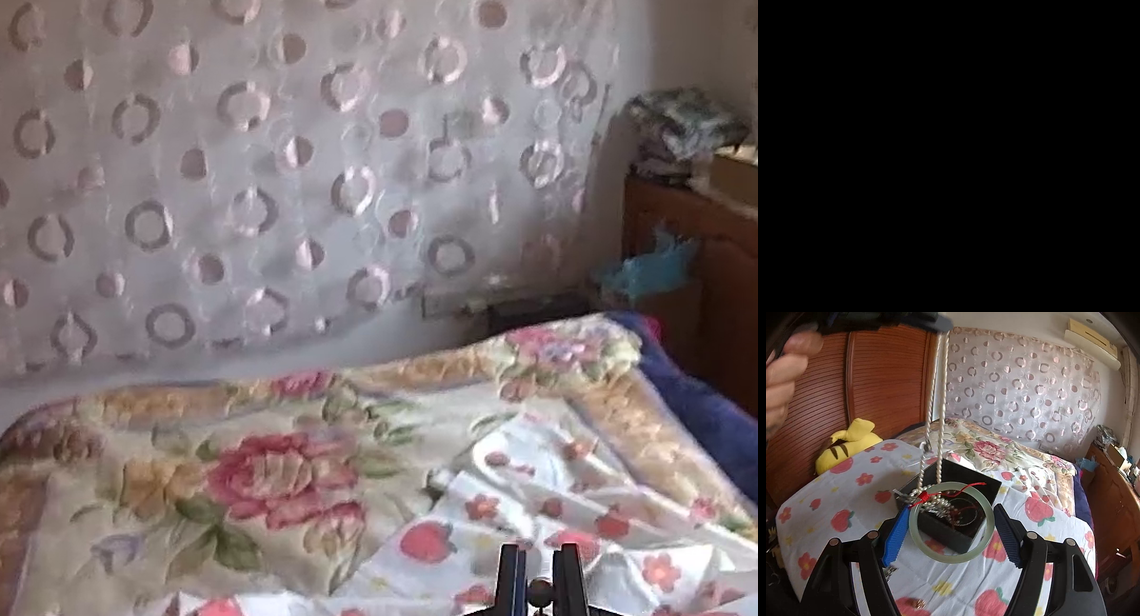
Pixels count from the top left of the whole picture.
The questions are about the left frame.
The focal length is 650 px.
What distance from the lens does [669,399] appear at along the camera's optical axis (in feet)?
3.772

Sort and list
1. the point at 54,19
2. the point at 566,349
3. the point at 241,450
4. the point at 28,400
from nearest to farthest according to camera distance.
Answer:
the point at 241,450 → the point at 566,349 → the point at 54,19 → the point at 28,400

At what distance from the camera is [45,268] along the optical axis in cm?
184.5

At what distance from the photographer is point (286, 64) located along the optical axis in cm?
182.5

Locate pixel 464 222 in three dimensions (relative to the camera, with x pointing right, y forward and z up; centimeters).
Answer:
(27.2, 209.0, 27.8)

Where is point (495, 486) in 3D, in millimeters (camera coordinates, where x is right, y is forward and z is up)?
(176, 965, -277)

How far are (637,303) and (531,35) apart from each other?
0.924 meters

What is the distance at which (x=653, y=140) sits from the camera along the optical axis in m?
2.025

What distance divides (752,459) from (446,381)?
621mm

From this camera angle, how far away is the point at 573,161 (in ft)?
6.819

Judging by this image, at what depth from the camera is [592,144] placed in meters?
2.079

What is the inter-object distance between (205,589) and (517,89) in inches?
67.40

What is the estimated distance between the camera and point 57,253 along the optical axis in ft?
6.043

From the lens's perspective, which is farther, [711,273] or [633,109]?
[633,109]

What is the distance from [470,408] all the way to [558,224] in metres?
1.116

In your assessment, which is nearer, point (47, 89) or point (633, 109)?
point (47, 89)

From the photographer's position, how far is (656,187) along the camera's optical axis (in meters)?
1.991
